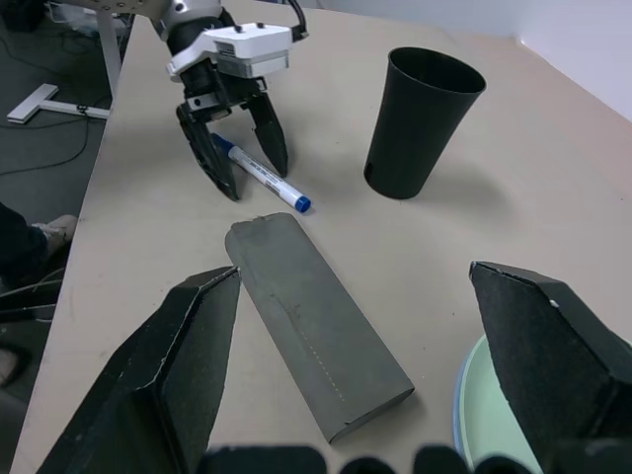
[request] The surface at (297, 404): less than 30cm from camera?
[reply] yes
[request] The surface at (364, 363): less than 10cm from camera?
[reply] no
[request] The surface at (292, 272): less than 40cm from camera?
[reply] yes
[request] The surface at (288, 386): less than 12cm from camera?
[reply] no
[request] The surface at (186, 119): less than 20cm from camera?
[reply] no
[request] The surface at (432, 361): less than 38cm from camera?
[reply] yes
